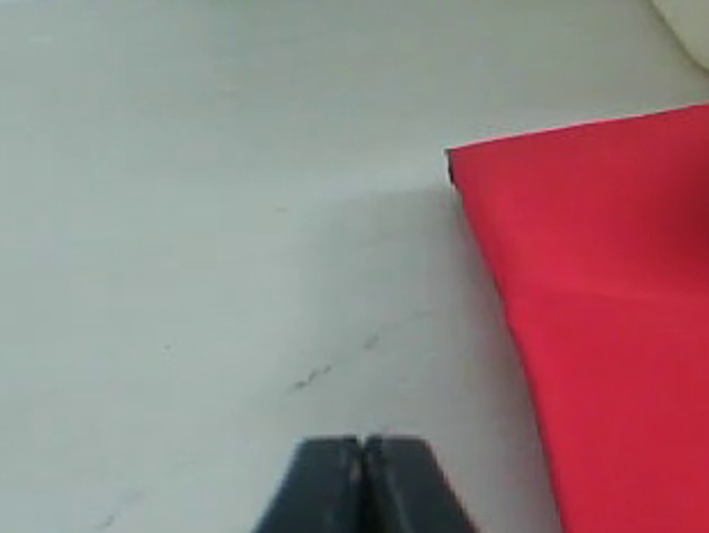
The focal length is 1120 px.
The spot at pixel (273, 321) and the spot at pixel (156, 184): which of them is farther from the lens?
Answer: The spot at pixel (156, 184)
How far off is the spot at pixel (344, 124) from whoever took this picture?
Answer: 20.1 inches
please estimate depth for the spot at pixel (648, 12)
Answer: 21.8 inches
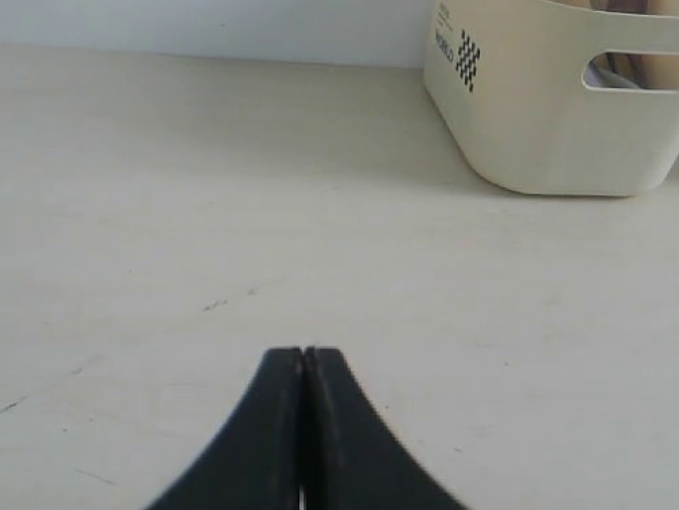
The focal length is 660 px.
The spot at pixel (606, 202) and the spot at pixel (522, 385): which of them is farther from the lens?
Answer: The spot at pixel (606, 202)
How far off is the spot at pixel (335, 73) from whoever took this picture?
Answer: 25.6 inches
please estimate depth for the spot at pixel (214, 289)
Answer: 15.2 inches
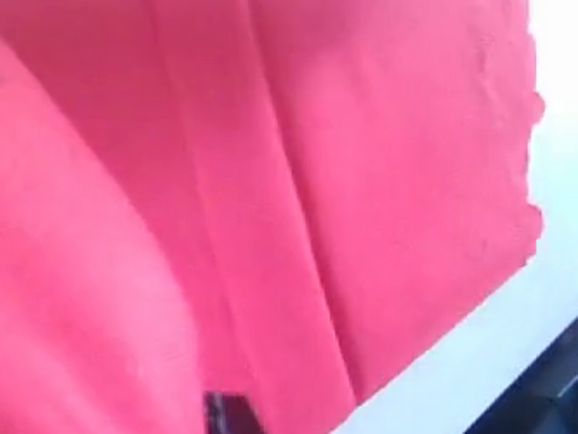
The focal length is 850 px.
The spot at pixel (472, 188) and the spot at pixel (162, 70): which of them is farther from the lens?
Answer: The spot at pixel (472, 188)
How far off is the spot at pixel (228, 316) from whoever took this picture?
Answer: 14.5 inches
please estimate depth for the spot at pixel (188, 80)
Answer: 13.2 inches
